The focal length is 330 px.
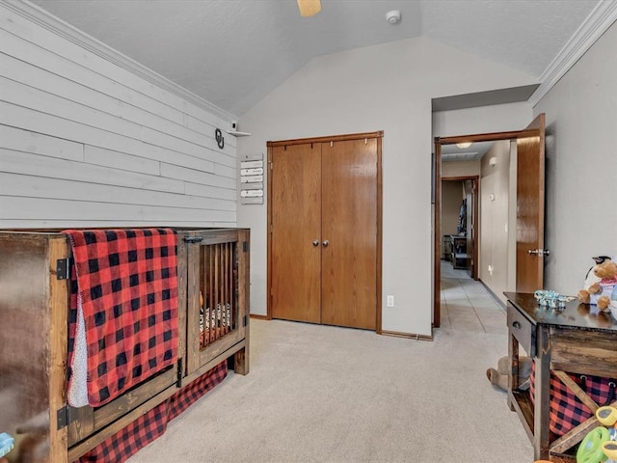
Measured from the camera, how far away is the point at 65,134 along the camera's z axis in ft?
6.88

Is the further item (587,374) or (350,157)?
(350,157)

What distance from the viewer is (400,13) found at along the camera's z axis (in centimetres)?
289

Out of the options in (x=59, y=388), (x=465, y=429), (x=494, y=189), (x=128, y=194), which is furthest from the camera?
(x=494, y=189)

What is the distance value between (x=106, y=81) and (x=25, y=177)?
92 cm

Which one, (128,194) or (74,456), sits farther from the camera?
(128,194)

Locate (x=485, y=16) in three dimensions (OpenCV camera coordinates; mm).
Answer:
(1348, -1634, 2512)

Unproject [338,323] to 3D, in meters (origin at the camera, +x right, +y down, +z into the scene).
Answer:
(0.33, 1.00, 3.59)

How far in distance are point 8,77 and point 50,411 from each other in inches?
68.6

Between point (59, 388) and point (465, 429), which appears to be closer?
point (59, 388)

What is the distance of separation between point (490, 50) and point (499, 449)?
2.99 meters

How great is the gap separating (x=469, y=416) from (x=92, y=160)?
115 inches

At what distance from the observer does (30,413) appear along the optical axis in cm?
126

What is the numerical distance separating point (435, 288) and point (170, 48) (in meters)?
3.37

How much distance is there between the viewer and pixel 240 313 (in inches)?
94.4

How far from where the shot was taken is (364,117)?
136 inches

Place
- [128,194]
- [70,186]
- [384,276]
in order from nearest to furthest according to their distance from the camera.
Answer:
[70,186] < [128,194] < [384,276]

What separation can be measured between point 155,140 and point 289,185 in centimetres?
147

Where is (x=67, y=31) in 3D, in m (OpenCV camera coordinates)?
(-1.50, -1.25, 2.06)

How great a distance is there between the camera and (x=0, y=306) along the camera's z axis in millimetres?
1322

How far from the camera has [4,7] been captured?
1.76 m

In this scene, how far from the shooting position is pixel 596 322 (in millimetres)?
1448

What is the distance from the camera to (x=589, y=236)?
2107mm
